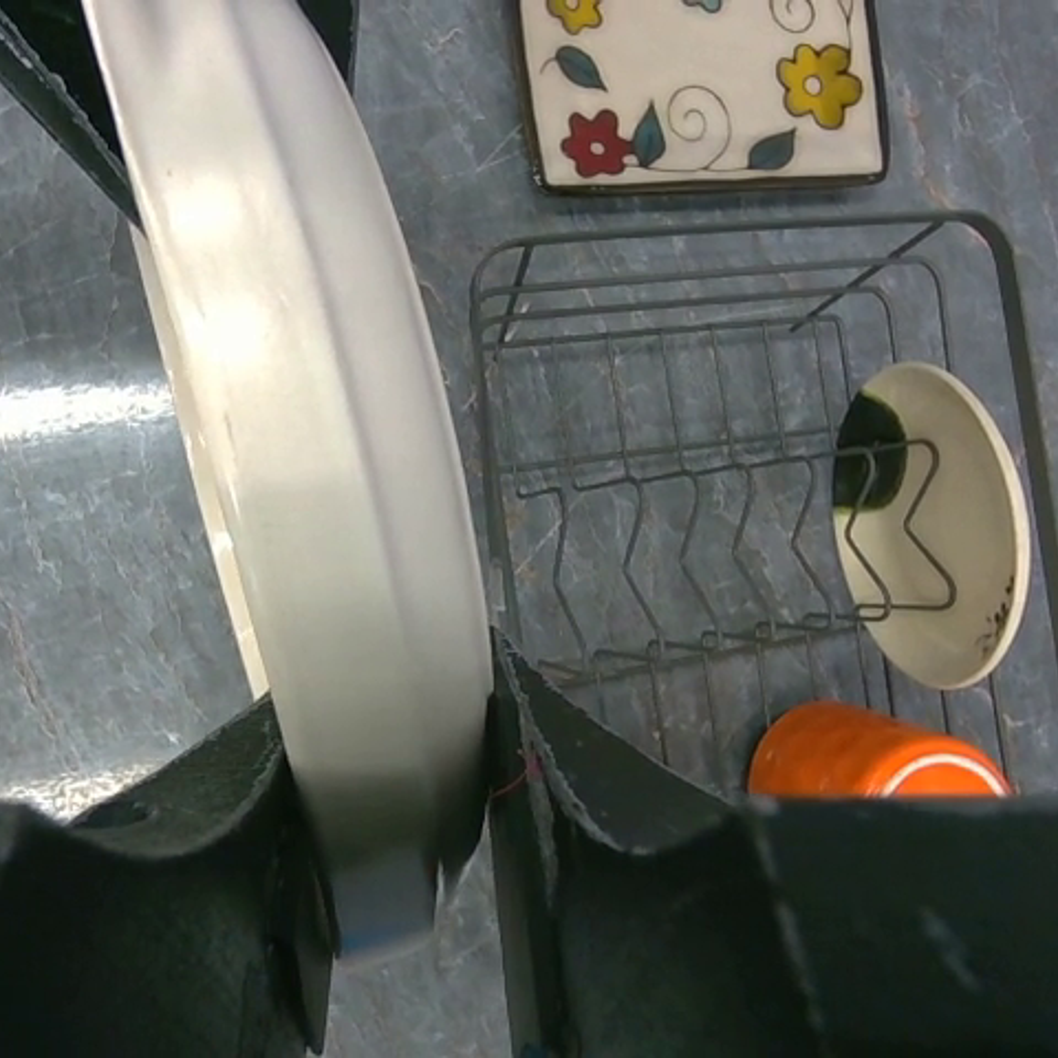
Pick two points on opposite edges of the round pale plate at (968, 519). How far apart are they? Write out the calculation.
Real size: about 14.8 cm
Edge pixels: (891, 366), (971, 684)
Size in the image = sqrt((971 - 891)^2 + (684 - 366)^2) = 328 px
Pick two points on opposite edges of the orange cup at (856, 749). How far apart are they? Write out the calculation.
Real size: about 9.8 cm
Edge pixels: (757, 749), (977, 749)
Size in the image = 977 - 757 = 220 px
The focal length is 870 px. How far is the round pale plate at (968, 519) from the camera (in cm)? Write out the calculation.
Depth = focal length * real size / size in the image = 870 * 14.8 / 328 = 39.3 cm
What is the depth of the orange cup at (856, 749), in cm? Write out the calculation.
Depth = focal length * real size / size in the image = 870 * 9.8 / 220 = 38.8 cm
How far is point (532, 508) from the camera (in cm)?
45.4
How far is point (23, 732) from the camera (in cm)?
40.4
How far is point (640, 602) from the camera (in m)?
0.459
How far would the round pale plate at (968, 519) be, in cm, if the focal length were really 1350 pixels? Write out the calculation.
Depth = focal length * real size / size in the image = 1350 * 14.8 / 328 = 60.9 cm
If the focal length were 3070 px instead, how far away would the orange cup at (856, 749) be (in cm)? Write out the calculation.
Depth = focal length * real size / size in the image = 3070 * 9.8 / 220 = 136.8 cm
